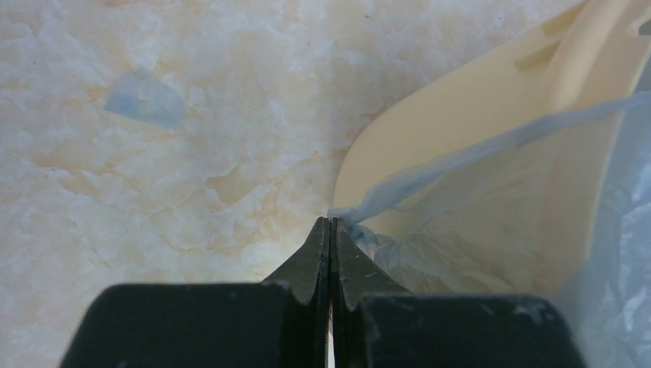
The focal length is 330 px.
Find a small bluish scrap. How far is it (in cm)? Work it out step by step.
Position in the image: (144, 100)
Edge pixels: (140, 120), (154, 77)
Span in pixels = sqrt((154 - 140)^2 + (120 - 77)^2) = 45 px
Actual span: about 3.7 cm
Distance = focal length * actual span / span in pixels = 330 * 3.7 / 45 = 27.1 cm
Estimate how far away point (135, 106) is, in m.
0.263
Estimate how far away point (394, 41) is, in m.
0.321
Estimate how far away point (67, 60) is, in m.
0.251
